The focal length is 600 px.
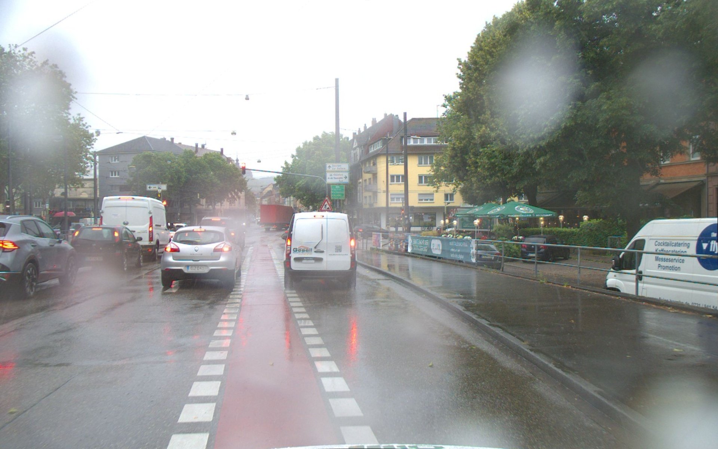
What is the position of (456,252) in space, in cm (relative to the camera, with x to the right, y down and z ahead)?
(317, 106, 2094)

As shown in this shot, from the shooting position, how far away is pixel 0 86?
4795 centimetres

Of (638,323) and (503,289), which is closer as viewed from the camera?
(638,323)

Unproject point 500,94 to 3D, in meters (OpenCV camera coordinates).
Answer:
(5.54, -4.93, 24.64)

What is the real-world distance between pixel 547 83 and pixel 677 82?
4509 millimetres

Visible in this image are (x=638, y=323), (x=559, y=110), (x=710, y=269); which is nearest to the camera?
(x=638, y=323)

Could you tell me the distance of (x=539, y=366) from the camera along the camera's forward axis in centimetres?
671

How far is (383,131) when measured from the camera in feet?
149

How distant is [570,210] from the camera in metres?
53.6

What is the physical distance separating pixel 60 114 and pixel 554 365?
258ft

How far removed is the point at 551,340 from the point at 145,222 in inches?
764

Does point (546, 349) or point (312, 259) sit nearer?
point (546, 349)

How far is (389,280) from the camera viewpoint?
1660 cm

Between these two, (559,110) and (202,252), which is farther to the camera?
(559,110)

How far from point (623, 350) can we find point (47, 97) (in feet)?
239

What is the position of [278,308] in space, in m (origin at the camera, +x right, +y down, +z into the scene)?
(-1.60, 1.54, 11.13)

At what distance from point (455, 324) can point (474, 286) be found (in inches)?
409

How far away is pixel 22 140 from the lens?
6929cm

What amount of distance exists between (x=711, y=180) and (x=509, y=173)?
20.5m

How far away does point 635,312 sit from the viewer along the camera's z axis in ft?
30.8

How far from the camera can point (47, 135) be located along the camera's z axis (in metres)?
69.0

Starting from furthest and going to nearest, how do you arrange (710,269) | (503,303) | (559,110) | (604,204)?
(604,204) → (559,110) → (710,269) → (503,303)

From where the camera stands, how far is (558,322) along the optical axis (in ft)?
28.6
